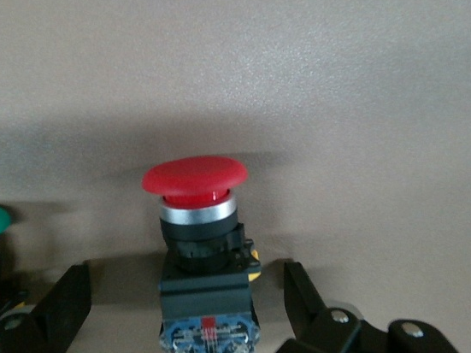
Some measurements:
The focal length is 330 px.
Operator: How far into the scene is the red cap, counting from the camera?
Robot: The estimated depth of the red cap from the camera is 4.6 inches.
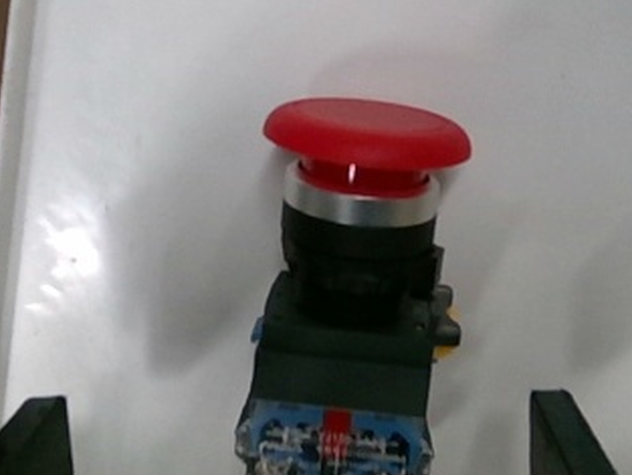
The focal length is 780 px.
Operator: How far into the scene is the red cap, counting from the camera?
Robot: The estimated depth of the red cap from the camera is 5.4 inches.
